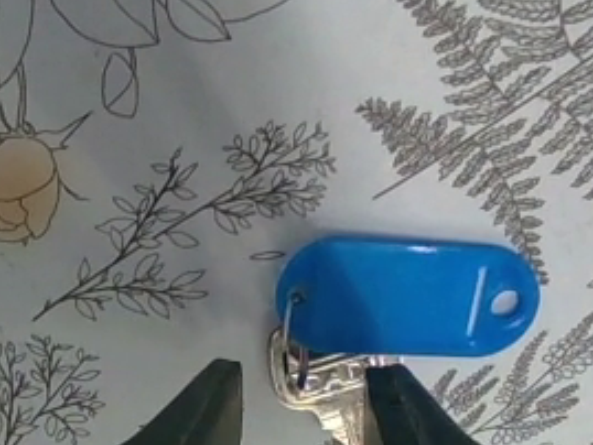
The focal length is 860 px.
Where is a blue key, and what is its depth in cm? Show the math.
Location: (369, 296)
Edges: (276, 293), (538, 300)
Size in the image = sqrt((538 - 276)^2 + (300 - 293)^2) = 262 px
Actual size ≈ 4.9 cm
Distance = focal length * actual size / size in the image = 860 * 4.9 / 262 = 16.1 cm
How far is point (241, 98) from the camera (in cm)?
13.7
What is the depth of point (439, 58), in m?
0.138
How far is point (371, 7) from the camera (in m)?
0.134
